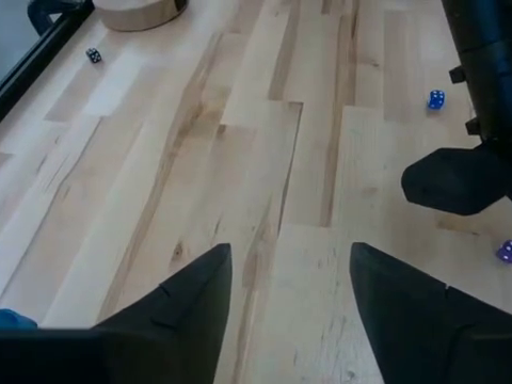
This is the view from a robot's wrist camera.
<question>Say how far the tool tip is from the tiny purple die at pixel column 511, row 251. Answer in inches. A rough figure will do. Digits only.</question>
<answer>9</answer>
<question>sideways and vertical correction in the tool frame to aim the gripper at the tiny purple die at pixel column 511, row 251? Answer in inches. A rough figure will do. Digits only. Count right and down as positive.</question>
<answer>(7, 3)</answer>
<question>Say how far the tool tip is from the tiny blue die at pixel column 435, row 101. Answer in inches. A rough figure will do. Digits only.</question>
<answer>13</answer>
